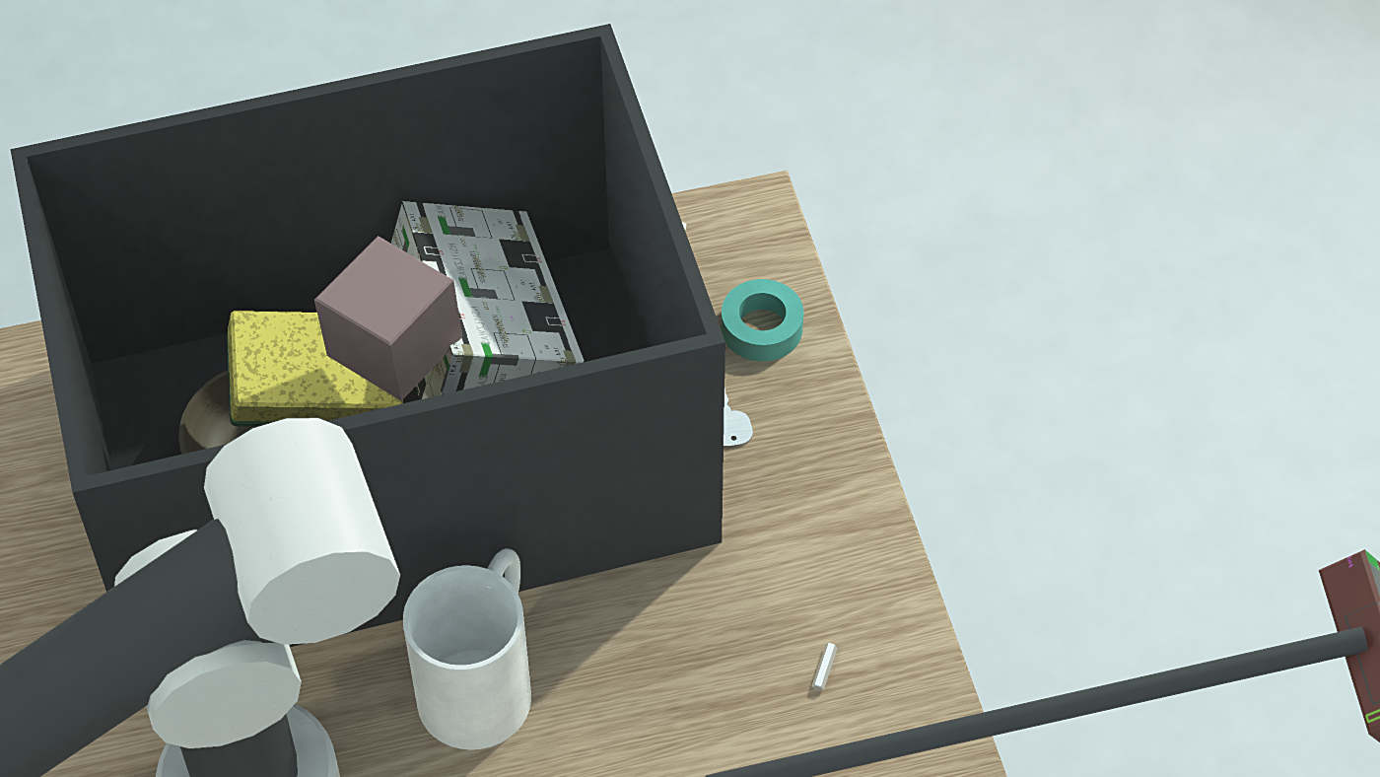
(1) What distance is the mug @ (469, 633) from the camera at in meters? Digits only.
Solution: 1.68
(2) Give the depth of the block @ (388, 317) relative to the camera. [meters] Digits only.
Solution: 1.61
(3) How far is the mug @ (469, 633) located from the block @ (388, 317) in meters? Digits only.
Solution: 0.21
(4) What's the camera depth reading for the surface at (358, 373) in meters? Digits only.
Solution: 1.65
